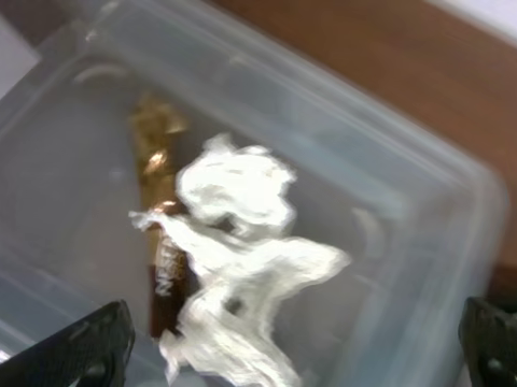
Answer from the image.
1. how far left or right do the fingers have to go to be in line with the brown-gold wrapper at (158, 232)
(in centimetres) Digits only. Use signs: + is right.
-9
2. How far into the scene is the brown-gold wrapper at (158, 232), counting from the camera in centimetres? Digits only.
22
3. Sideways move to line up with the crumpled white tissue at (240, 253), please. (in centimetres) Digits only. Count right as positive.
-4
4. Camera distance of the crumpled white tissue at (240, 253) in centimetres? Digits only.
23
